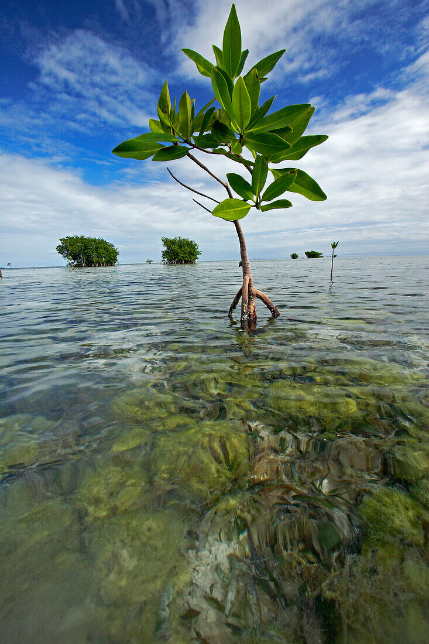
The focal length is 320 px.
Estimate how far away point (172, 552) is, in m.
0.319
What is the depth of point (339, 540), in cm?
32.2
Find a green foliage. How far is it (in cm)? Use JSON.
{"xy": [234, 128], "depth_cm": 59.3}
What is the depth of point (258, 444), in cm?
42.0
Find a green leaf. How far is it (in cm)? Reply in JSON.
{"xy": [232, 44], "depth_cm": 58.1}
